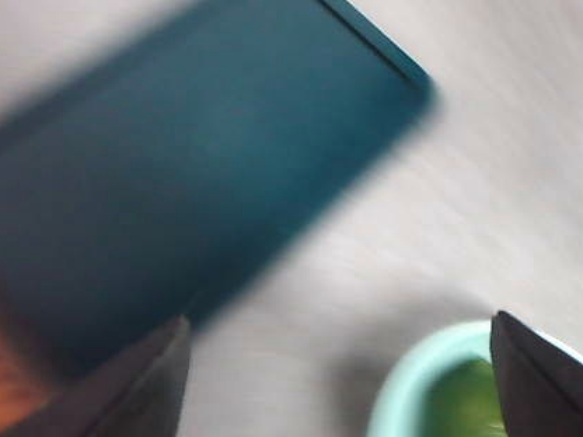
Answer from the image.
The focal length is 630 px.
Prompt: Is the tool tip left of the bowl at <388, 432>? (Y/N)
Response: Y

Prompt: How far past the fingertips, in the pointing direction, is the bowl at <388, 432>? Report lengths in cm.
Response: about 14.9 cm

